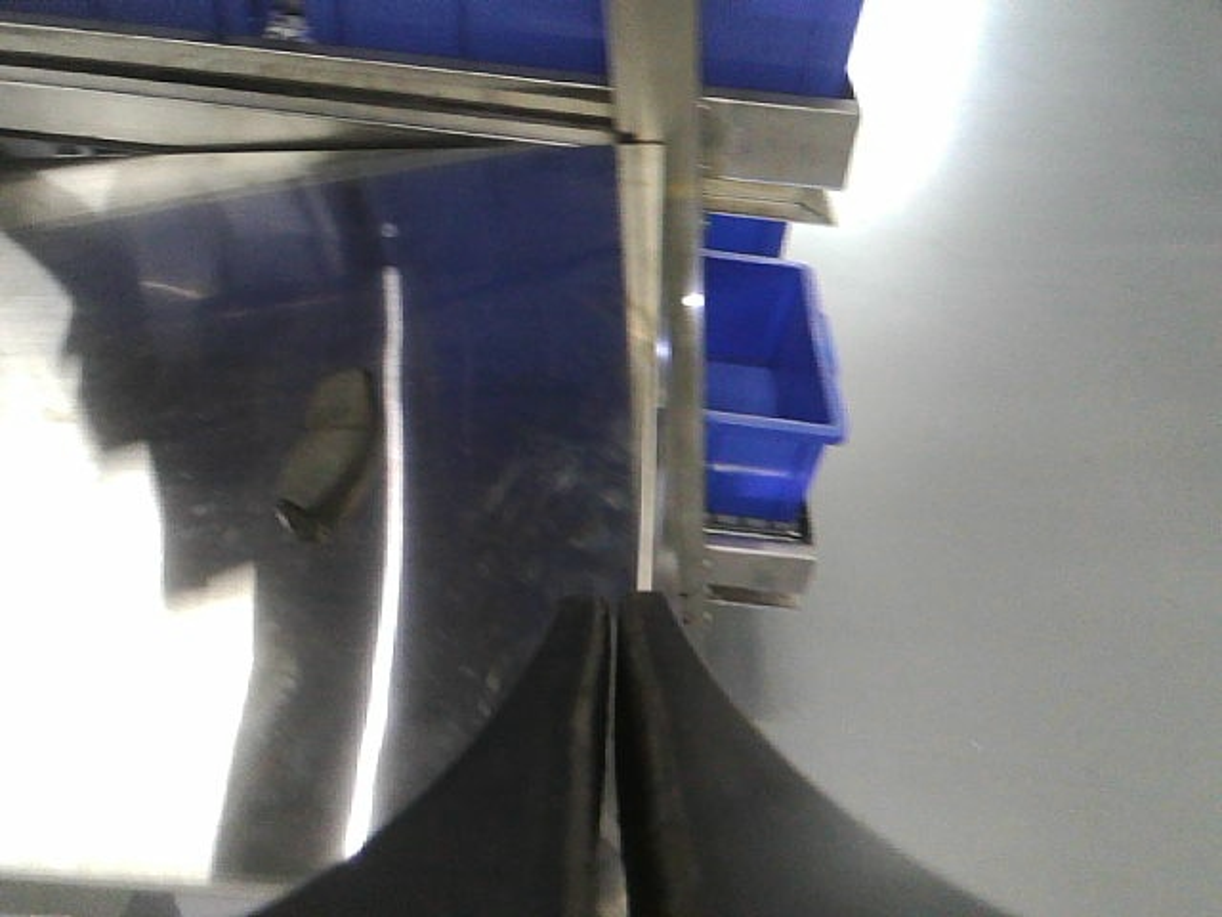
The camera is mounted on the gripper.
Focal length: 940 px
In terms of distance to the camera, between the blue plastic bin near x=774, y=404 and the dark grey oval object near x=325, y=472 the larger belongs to the blue plastic bin.
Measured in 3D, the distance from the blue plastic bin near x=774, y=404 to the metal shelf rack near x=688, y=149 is 80 cm.
